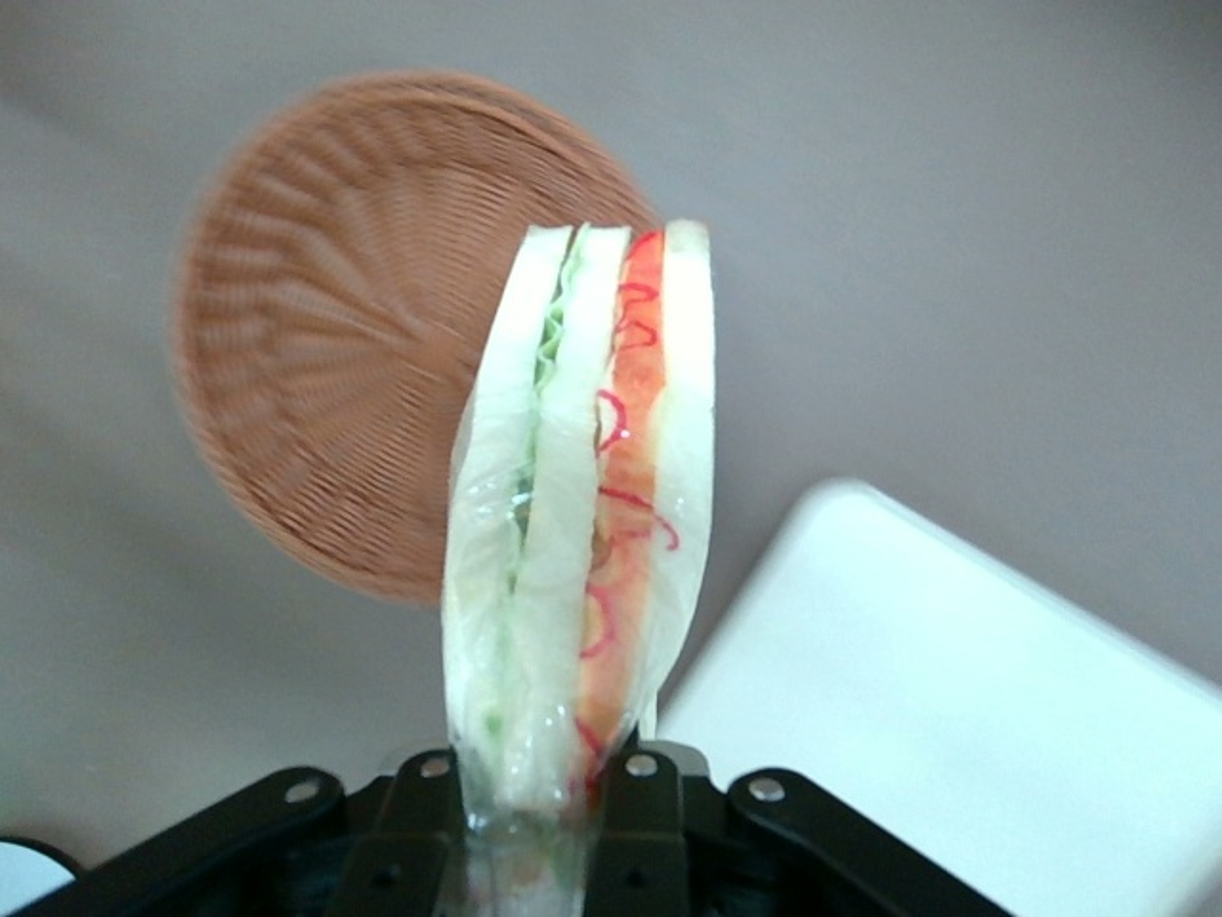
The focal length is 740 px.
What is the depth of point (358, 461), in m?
0.465
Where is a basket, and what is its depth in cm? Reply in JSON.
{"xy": [361, 325], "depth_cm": 44.9}
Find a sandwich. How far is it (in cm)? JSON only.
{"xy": [583, 554], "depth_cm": 12.9}
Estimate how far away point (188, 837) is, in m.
0.099
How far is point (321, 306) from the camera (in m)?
0.447
